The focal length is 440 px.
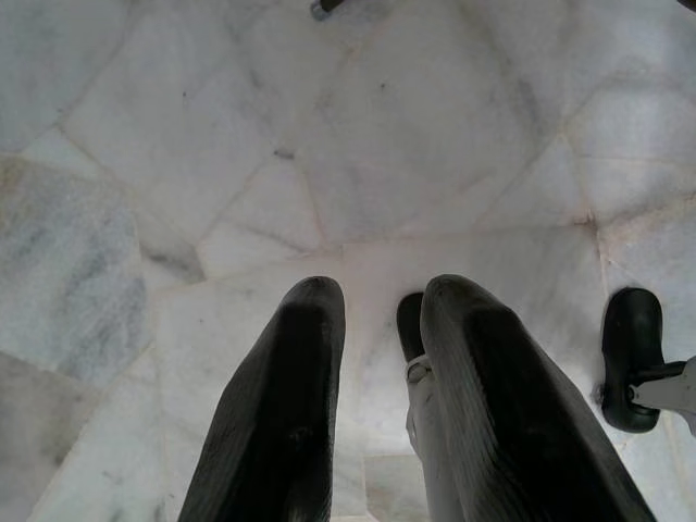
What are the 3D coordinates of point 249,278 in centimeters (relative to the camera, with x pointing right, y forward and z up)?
(-15.8, 68.5, -3.0)

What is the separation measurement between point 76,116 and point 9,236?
23.0cm

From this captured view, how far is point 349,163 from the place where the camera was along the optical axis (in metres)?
0.667

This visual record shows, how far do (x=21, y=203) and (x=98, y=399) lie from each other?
1.150 ft

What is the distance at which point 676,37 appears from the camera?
2.045 feet

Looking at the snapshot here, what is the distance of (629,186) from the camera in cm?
62.4

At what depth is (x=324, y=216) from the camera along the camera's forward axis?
0.670 metres

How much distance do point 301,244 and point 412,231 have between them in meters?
0.168

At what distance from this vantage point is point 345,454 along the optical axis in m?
0.659

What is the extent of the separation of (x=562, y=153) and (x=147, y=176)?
2.090ft

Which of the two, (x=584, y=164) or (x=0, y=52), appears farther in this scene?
(x=0, y=52)

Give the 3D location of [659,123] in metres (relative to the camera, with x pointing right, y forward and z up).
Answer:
(0.437, 0.623, 0.193)

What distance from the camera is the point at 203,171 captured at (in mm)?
696

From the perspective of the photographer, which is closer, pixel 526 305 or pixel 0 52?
pixel 526 305

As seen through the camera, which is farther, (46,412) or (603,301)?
(46,412)

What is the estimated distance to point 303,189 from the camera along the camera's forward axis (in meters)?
0.675

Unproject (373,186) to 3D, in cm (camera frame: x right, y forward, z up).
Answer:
(3.3, 66.1, 10.9)

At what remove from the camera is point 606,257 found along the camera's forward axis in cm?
62.3

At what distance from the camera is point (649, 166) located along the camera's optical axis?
622mm

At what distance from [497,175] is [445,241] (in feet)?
0.401

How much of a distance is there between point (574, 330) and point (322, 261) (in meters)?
0.376
